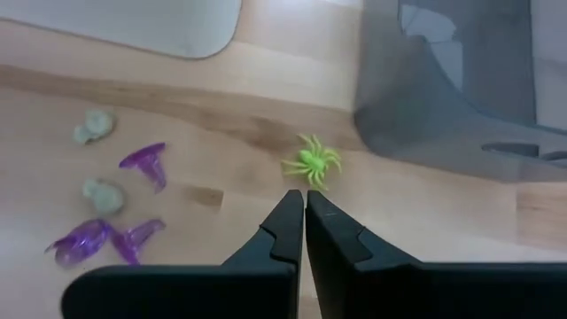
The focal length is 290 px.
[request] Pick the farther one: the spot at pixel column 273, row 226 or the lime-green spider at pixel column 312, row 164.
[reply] The lime-green spider at pixel column 312, row 164.
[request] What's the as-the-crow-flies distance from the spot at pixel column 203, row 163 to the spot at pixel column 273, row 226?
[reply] 3.5 in.
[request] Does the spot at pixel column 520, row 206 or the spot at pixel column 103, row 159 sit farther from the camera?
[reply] The spot at pixel column 520, row 206.
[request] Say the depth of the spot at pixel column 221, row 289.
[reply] 1.3 in.
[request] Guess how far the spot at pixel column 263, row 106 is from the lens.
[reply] 6.5 in.
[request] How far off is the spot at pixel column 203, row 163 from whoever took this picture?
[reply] 6.0 in.
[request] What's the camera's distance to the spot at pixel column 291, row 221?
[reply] 3.1 in.
